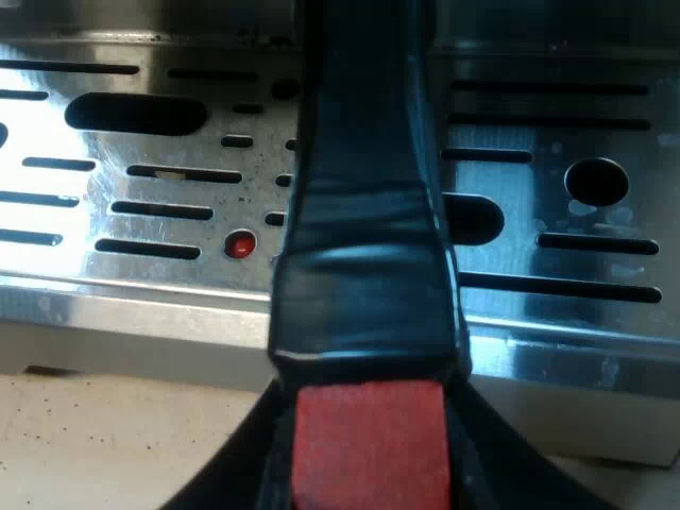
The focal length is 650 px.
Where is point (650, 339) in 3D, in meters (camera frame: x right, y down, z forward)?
(0.083, 0.020, 0.181)

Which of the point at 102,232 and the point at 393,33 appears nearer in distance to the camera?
the point at 393,33

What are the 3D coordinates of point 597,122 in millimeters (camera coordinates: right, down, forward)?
(84, -49, 221)

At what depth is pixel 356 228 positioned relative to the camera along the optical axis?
3.71 inches

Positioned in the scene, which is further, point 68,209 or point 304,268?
point 68,209

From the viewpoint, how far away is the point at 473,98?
0.233 m

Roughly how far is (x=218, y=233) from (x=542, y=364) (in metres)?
0.111

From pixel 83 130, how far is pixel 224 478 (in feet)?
0.676

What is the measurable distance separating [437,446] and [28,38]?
268 millimetres

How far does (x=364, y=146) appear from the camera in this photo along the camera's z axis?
0.332 feet

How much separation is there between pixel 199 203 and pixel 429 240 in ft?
0.480

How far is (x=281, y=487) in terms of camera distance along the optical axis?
0.078 metres

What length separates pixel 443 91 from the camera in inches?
9.29

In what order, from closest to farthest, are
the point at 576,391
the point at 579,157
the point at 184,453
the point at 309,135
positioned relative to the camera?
1. the point at 309,135
2. the point at 576,391
3. the point at 579,157
4. the point at 184,453

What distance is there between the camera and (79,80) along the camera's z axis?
10.23 inches

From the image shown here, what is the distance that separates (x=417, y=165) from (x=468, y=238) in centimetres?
11.2

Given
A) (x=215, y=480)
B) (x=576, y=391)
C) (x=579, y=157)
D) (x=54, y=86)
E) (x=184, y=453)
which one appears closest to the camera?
(x=215, y=480)

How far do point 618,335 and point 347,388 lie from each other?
123 mm

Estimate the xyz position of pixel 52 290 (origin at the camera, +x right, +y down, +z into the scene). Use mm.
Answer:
(-97, 8, 214)

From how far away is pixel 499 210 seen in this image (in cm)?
20.9

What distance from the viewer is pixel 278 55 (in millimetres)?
254

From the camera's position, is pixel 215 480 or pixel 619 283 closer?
pixel 215 480

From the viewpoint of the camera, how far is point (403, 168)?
0.099 m
